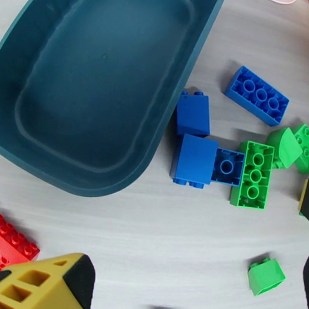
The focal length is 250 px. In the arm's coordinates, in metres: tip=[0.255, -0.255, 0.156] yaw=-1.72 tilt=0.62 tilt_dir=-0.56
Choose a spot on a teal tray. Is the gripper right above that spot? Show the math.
Teal tray: at (99, 80)
Going straight down, the gripper lands at: (149, 218)
Offset right in the image ≈ -0.053 m
Offset up in the image ≈ 0.132 m
Image right, in the arm's axes = (cos(yaw), sin(yaw)) = (cos(-1.72), sin(-1.72)) = (-0.149, -0.989)
Image up, in the arm's axes = (-sin(yaw), cos(yaw)) = (0.989, -0.149)
Move = offset right * image right + offset up * image up = -0.053 * (-0.149, -0.989) + 0.132 * (0.989, -0.149) = (0.138, 0.033) m
Target = tip + move = (0.255, -0.255) + (0.138, 0.033) = (0.393, -0.222) m
Length of the move = sqrt(0.138^2 + 0.033^2) = 0.142 m
Lined up (within 0.02 m)? 0.142 >= 0.02, so no
